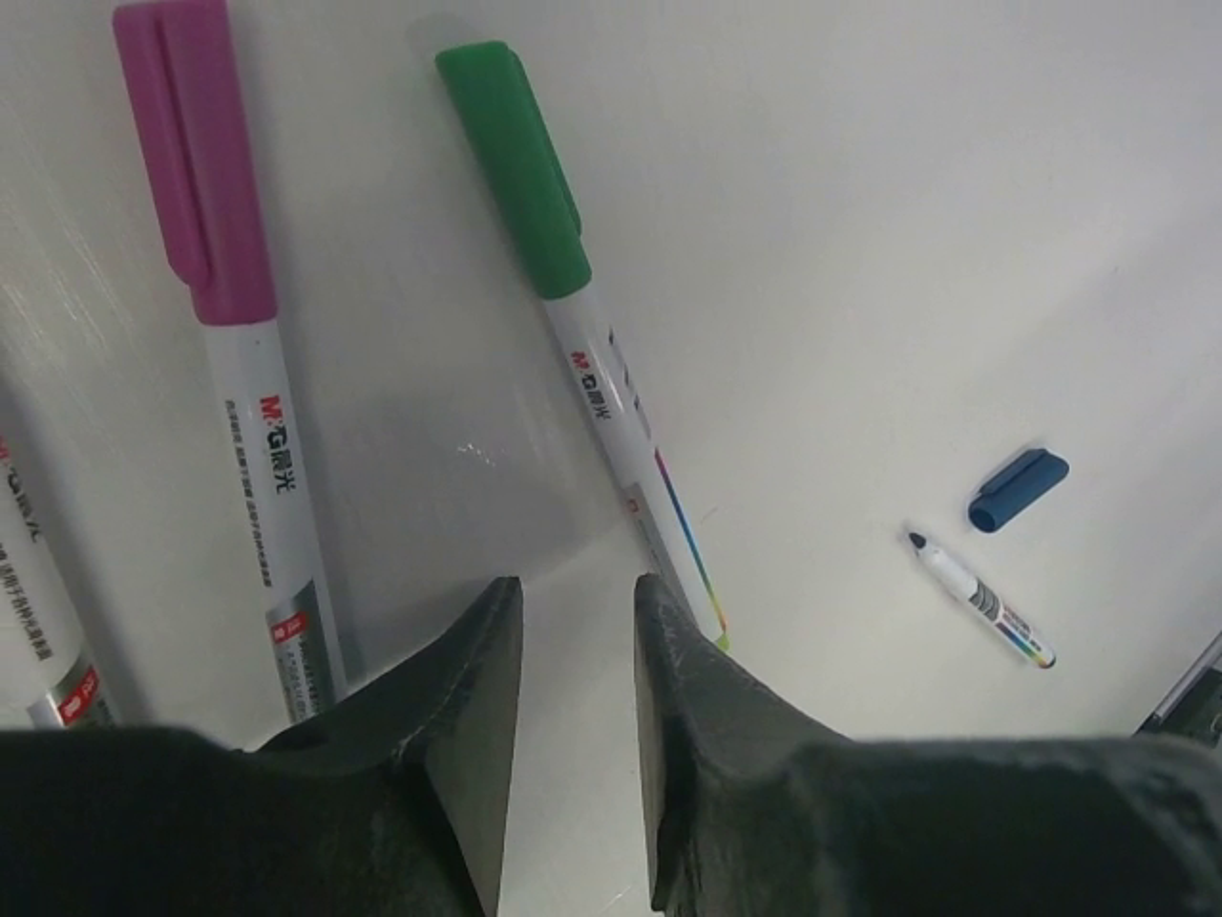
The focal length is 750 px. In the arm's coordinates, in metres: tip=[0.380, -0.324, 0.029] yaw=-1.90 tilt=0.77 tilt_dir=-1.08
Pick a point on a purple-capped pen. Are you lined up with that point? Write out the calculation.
Purple-capped pen: pixel (230, 287)
Where the gripper would land, going straight down: (552, 570)
Error right in the image ≈ -0.055 m
Error up in the image ≈ 0.060 m
Image right, in the arm's axes = (cos(yaw), sin(yaw)) = (cos(-1.90), sin(-1.90)) = (-0.323, -0.946)
Image up, in the arm's axes = (-sin(yaw), cos(yaw)) = (0.946, -0.323)
Move = error right × image right + error up × image up = -0.055 × (-0.323, -0.946) + 0.060 × (0.946, -0.323) = (0.075, 0.033) m
Target = tip + move = (0.380, -0.324) + (0.075, 0.033) = (0.455, -0.291) m
Length of the move = √(0.075² + 0.033²) = 0.082 m
Lined up (within 0.02 m)? 0.082 ≥ 0.02, so no
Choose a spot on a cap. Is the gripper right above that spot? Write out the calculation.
Cap: pixel (1018, 490)
Where the gripper would land, going straight down: (552, 570)
Error right in the image ≈ 0.172 m
Error up in the image ≈ -0.011 m (measured parallel to the ground, though from here the point appears above the landing spot)
Image right, in the arm's axes = (cos(yaw), sin(yaw)) = (cos(-1.90), sin(-1.90)) = (-0.323, -0.946)
Image up, in the arm's axes = (-sin(yaw), cos(yaw)) = (0.946, -0.323)
Move = error right × image right + error up × image up = 0.172 × (-0.323, -0.946) + (-0.011) × (0.946, -0.323) = (-0.066, -0.159) m
Target = tip + move = (0.380, -0.324) + (-0.066, -0.159) = (0.314, -0.483) m
Length of the move = √((-0.066)² + (-0.159)²) = 0.172 m
Lined up (within 0.02 m)? 0.172 ≥ 0.02, so no
